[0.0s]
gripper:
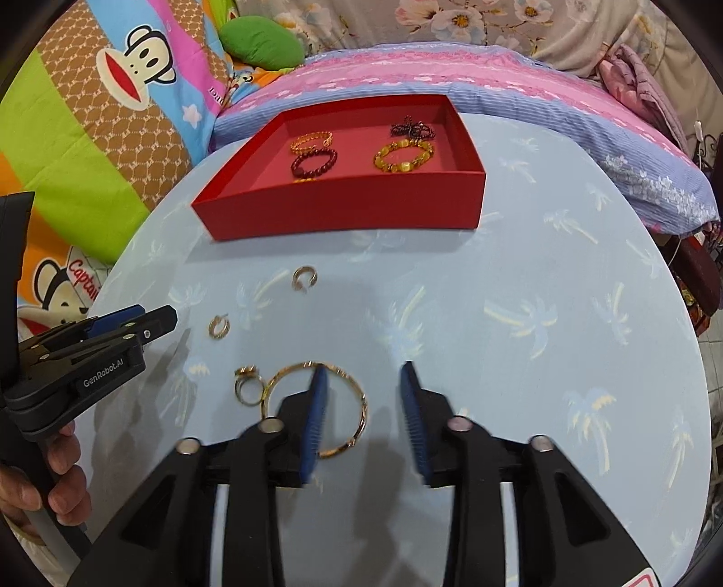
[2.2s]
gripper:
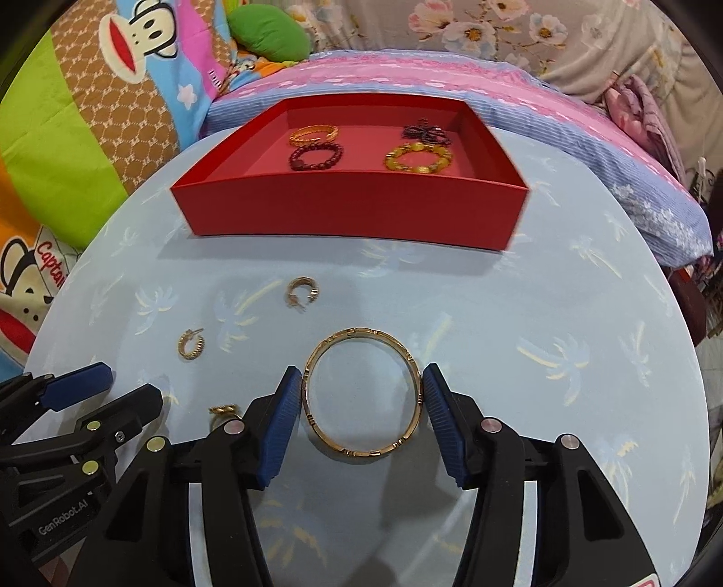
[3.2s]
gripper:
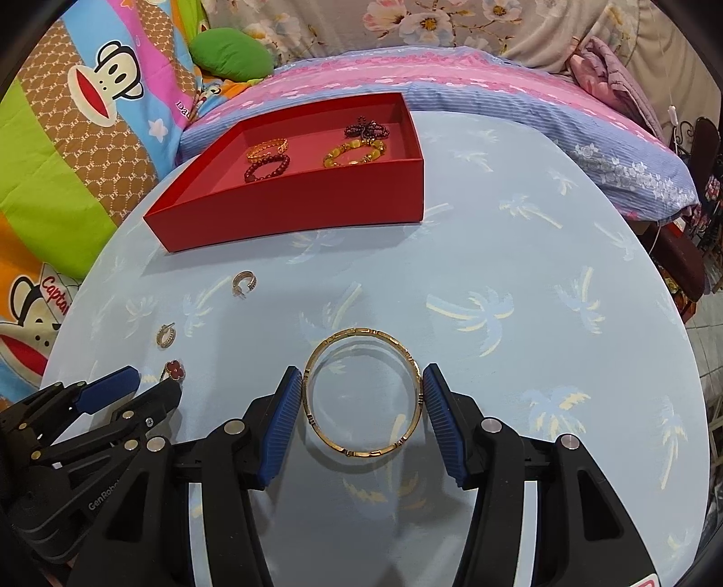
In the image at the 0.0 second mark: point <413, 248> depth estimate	0.20 m
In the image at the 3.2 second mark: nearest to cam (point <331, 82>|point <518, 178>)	point <518, 178>
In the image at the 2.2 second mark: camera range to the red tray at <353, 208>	0.16 m
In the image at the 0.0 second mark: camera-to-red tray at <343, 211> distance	0.20 m
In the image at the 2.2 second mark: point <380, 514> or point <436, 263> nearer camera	point <380, 514>
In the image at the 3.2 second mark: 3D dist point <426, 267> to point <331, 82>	0.56 m
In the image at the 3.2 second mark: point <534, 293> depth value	0.15 m
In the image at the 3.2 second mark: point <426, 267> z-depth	0.17 m
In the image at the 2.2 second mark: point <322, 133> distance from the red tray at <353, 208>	0.22 m
